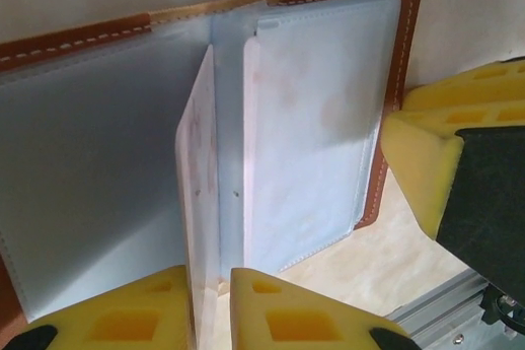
[INFO] measured fingertip distance to the thin pale sheet @ (203,166): 1 inch
